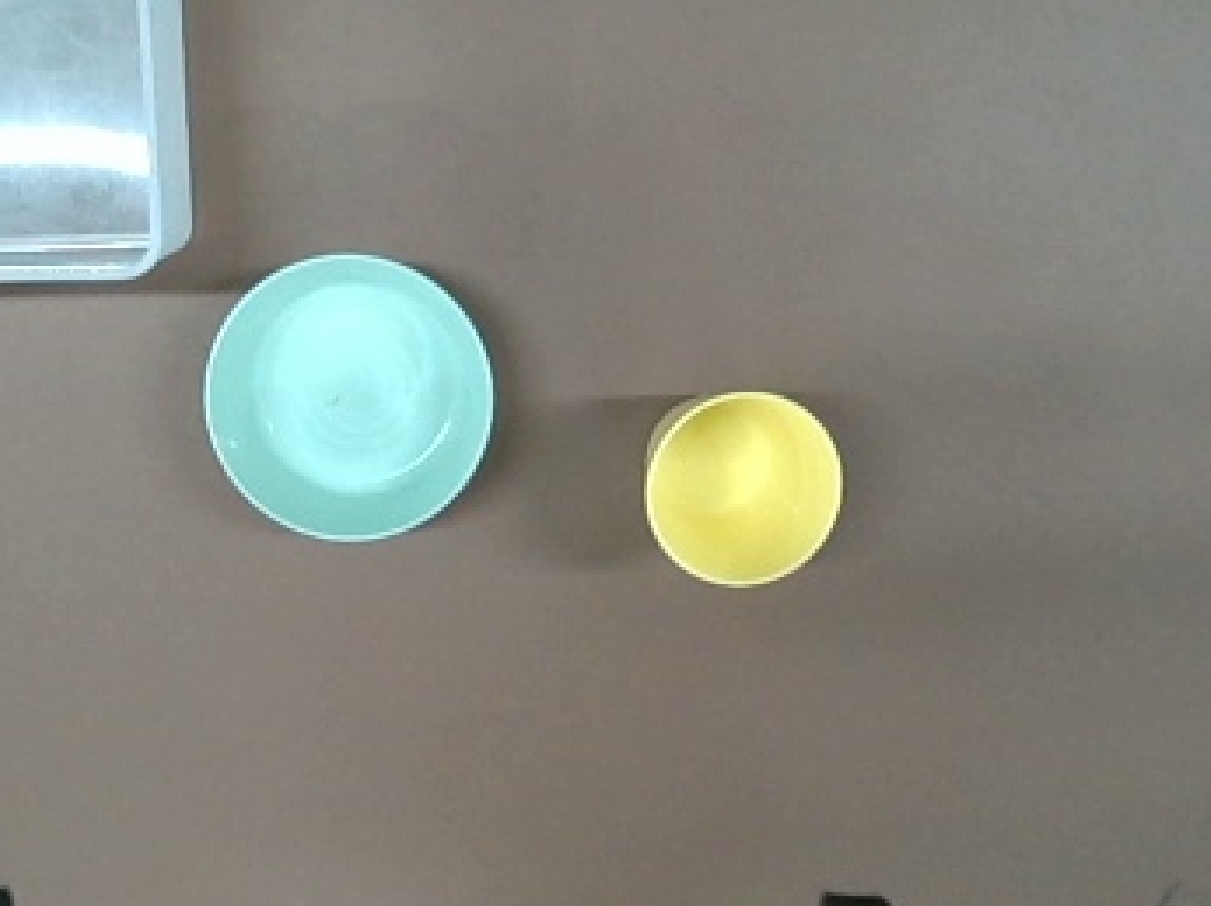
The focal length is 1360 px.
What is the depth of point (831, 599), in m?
0.619
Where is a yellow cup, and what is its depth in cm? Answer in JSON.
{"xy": [743, 466], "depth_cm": 59.7}
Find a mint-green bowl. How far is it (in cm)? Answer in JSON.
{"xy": [344, 393], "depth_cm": 60.1}
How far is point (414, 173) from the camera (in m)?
0.587
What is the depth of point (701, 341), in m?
0.600
